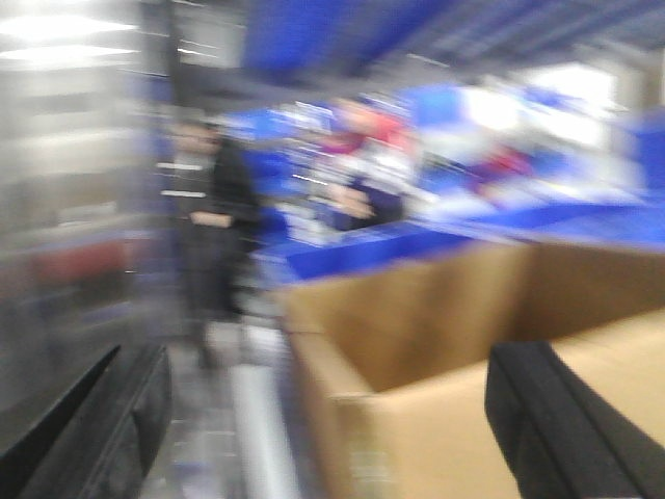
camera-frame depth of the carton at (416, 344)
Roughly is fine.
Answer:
It's roughly 633 millimetres from the lens.
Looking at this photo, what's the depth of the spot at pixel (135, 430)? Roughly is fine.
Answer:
Depth: 90 millimetres.
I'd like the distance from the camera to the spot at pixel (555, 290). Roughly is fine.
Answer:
The depth is 607 millimetres.
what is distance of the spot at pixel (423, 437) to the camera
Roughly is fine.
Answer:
263 millimetres.
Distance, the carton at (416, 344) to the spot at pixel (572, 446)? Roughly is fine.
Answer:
Around 571 millimetres.
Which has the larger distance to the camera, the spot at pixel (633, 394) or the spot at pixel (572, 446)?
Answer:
I think the spot at pixel (633, 394).
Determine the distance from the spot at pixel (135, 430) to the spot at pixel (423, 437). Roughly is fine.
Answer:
Approximately 205 millimetres.
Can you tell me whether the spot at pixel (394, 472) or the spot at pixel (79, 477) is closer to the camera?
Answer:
That's the spot at pixel (79, 477).
